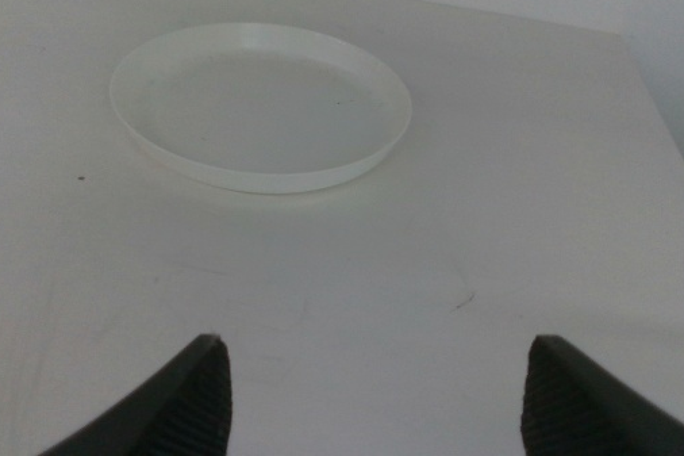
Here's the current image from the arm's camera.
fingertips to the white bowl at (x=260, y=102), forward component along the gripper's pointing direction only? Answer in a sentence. Measured along the approach axis, the fingertips are short of the white bowl at (x=260, y=102) by 308 millimeters.
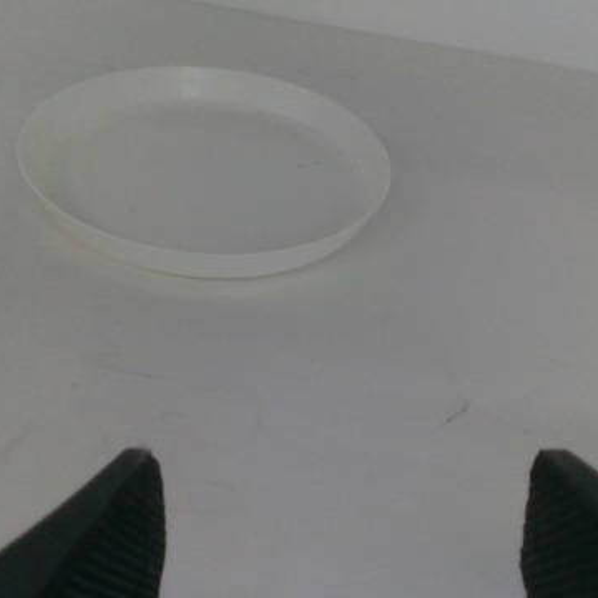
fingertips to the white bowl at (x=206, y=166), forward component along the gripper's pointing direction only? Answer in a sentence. Measured along the approach axis, the fingertips are short of the white bowl at (x=206, y=166) by 306 millimeters.
